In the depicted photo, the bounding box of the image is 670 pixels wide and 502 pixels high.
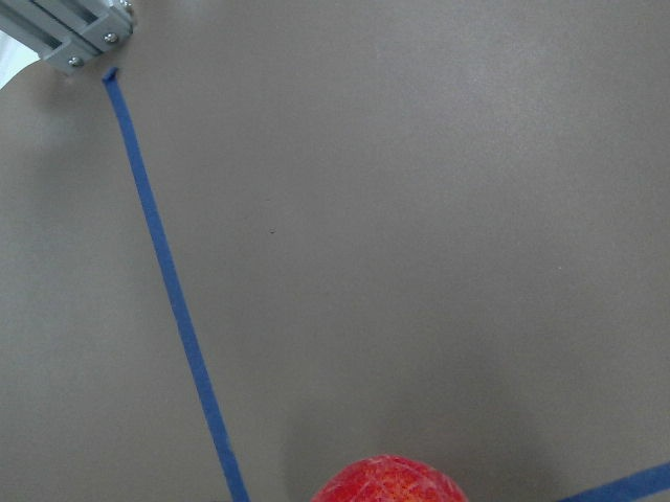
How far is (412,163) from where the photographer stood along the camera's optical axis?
0.27 metres

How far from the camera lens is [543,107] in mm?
253

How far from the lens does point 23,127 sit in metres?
0.37

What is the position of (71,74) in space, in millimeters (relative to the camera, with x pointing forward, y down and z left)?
(366, -133, 200)

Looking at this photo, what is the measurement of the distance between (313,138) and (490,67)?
10.7cm

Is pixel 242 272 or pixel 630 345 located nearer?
pixel 630 345

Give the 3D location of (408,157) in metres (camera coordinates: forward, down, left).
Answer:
(0.271, -0.052, -0.041)

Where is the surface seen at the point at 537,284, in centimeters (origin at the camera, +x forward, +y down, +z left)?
(23.9, 1.8, -10.0)

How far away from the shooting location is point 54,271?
338mm

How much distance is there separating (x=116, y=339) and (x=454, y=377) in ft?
0.70

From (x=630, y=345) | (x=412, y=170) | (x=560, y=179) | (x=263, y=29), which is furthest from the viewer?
(x=263, y=29)

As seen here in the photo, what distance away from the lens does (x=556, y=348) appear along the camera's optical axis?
0.23m

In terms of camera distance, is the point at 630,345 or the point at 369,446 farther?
the point at 369,446

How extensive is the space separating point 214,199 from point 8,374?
19.4 centimetres

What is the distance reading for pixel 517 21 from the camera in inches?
10.45

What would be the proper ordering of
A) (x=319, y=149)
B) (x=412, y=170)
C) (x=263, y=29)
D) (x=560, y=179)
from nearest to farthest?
(x=560, y=179) < (x=412, y=170) < (x=319, y=149) < (x=263, y=29)

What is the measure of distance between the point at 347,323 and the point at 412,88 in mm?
139

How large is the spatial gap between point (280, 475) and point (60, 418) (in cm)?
15.9

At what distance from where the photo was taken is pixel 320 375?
26.4 centimetres

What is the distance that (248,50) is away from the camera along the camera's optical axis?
1.044 feet

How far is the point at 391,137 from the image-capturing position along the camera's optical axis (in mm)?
276

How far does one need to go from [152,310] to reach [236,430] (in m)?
0.09
